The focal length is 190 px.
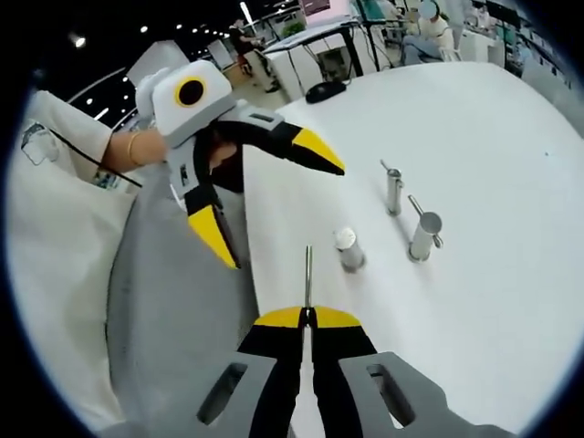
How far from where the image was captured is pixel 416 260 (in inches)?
6.51

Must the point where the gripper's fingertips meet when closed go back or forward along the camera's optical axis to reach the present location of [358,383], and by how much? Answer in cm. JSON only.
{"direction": "back", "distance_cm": 8.4}

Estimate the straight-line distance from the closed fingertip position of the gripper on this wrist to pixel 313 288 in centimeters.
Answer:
7.2

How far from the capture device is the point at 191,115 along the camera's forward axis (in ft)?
0.418

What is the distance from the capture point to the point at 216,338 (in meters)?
0.194

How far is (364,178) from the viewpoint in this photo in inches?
9.56

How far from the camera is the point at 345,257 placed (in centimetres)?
15.9

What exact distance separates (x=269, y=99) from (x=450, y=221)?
322.4 cm

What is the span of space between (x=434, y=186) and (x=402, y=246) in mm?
93

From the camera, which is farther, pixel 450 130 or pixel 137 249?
pixel 450 130

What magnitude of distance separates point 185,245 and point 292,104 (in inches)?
16.98

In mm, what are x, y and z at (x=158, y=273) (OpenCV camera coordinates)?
(-174, 61, 180)

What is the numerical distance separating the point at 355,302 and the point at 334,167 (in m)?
0.127

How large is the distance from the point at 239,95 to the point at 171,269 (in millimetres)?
4782

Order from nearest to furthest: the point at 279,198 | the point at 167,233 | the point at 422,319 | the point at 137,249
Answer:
the point at 422,319 → the point at 137,249 → the point at 167,233 → the point at 279,198

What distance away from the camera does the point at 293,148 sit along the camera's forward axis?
141mm

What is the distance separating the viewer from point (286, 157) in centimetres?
15.3

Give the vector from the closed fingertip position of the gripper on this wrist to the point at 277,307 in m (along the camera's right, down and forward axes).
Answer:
(-0.031, 0.033, 0.074)

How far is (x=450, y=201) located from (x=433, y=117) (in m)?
0.190

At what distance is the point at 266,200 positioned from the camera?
0.291 metres

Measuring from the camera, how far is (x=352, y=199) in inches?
9.21

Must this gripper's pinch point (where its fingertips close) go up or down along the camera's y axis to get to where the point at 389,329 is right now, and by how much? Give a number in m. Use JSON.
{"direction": "down", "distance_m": 0.038}

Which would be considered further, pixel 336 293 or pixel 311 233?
pixel 311 233

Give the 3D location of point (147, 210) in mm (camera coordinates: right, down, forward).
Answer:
(-211, -16, 201)

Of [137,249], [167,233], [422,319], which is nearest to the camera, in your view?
[422,319]

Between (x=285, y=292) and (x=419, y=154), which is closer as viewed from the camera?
(x=285, y=292)

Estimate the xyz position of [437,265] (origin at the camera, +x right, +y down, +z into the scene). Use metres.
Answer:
(0.135, 0.044, 0.156)
